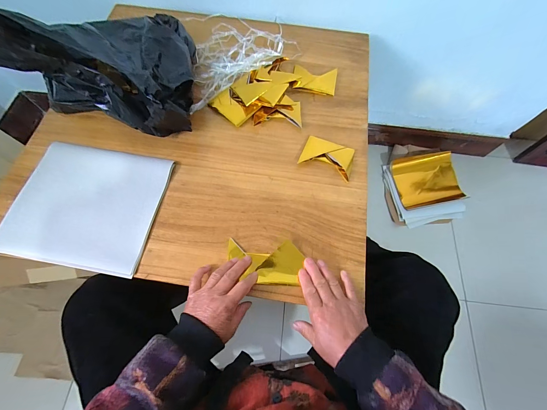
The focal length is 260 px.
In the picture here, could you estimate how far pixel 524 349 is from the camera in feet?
3.308

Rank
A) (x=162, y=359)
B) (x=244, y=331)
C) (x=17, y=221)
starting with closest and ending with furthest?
(x=162, y=359)
(x=17, y=221)
(x=244, y=331)

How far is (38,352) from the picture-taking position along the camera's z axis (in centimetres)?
77.1

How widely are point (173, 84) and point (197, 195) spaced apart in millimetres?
211

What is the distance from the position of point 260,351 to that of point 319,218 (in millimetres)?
520

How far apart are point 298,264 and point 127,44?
57.9cm

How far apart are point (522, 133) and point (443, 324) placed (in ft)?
3.274

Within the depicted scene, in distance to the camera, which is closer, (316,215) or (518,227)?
(316,215)

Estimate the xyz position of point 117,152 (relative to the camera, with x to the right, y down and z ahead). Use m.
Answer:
(-0.309, -0.104, 0.507)

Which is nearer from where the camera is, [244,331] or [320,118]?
[320,118]

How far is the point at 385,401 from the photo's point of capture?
0.279 meters

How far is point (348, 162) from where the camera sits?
497 millimetres

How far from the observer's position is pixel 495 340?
1.080 meters

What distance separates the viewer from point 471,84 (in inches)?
30.78

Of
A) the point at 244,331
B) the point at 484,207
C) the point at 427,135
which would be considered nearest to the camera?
the point at 244,331

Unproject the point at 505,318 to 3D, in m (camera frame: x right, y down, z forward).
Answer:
(0.962, 0.474, 1.065)

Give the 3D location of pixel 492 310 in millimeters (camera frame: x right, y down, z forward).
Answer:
(937, 452, 1101)

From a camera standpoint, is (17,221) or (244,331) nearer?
(17,221)

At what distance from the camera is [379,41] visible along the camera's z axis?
2.569 feet

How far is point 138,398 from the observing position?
28.6 centimetres

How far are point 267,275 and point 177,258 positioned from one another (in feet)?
0.496

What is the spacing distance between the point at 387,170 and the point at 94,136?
0.943 m

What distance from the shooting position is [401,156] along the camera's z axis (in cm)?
101.9
